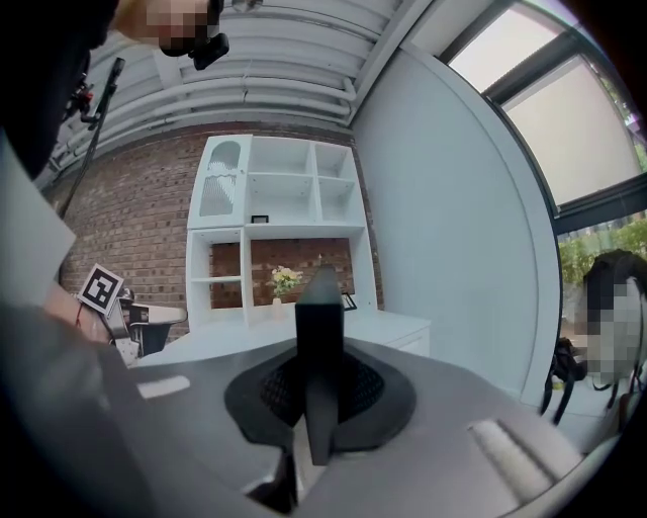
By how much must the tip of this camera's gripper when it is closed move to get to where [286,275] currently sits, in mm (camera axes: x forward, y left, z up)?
(704, 200, -45)

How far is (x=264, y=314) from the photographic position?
85.2cm

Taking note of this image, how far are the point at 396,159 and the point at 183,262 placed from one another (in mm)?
1631

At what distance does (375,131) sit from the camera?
1076 mm

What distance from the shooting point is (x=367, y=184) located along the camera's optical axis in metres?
1.282

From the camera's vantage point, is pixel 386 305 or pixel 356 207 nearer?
pixel 356 207

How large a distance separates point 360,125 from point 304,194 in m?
1.085

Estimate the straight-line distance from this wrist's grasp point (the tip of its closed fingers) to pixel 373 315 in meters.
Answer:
0.727

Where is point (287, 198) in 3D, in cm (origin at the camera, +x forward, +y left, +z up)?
(101.2, 25.9, 41.3)

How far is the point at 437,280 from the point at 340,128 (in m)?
1.764

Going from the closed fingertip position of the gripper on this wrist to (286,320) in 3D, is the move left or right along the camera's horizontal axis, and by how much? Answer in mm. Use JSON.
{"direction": "left", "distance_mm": 200}

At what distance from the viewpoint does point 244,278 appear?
2.142 ft

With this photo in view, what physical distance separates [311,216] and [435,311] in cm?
91.5

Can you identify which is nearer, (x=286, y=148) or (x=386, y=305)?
(x=286, y=148)

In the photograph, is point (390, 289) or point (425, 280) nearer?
point (425, 280)

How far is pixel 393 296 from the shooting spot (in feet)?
3.420

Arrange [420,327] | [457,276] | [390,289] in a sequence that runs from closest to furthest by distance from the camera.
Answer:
1. [420,327]
2. [457,276]
3. [390,289]

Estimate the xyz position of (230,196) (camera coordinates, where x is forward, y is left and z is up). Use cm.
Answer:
(67.6, 47.8, 31.1)

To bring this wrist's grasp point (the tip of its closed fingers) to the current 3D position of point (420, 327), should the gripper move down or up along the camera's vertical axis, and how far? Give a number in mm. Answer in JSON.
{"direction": "down", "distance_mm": 203}

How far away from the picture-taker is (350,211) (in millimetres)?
1013

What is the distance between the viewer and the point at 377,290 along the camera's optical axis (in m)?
1.162

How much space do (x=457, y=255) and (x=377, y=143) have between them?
1.087 m

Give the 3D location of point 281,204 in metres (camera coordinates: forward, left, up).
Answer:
(0.995, 0.296, 0.363)

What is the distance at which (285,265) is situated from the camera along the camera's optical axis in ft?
3.339

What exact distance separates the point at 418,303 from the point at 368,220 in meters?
0.764

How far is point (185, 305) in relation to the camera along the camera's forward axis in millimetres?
762

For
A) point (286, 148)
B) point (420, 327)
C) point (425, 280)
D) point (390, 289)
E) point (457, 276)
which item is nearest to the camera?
point (420, 327)
